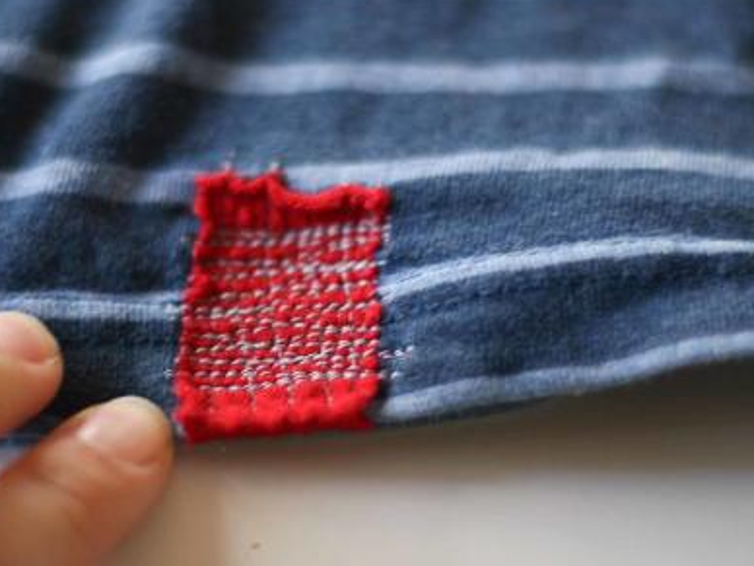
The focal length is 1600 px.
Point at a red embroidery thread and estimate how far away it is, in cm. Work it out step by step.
Position in the image: (280, 308)
Endpoints: (257, 434), (300, 195)
Apparent span = sqrt((300 - 257)^2 + (434 - 195)^2) = 243 px
Real span: about 2.8 cm
Distance from the camera = focal length * real span / apparent span = 1600 * 2.8 / 243 = 18.4 cm
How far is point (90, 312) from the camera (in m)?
0.184
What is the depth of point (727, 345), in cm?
17.2
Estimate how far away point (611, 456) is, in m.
0.179
